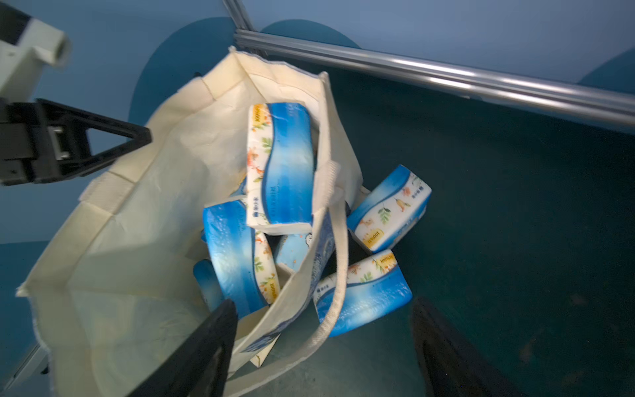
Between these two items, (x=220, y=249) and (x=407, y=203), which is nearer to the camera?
(x=220, y=249)

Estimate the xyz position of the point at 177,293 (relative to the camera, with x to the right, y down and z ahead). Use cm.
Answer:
(-21.1, 14.4, 33.6)

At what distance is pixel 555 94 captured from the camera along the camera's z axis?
0.362 m

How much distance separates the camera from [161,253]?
0.989 feet

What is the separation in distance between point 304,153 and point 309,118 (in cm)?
4.4

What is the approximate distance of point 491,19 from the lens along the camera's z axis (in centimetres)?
34.8

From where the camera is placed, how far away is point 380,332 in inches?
14.44

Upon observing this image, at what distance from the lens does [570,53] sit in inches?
12.90

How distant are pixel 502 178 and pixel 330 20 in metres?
0.479

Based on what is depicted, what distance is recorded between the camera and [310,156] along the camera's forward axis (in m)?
0.252

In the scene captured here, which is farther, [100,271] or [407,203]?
[407,203]

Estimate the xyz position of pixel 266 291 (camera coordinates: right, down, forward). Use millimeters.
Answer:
(-65, 122, 290)

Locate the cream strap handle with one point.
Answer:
(342, 263)

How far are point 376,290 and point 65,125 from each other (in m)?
0.385

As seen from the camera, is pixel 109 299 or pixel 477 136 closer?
pixel 109 299

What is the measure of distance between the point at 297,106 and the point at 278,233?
0.474ft

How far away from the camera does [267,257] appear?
0.960ft

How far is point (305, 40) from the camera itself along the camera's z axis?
598mm
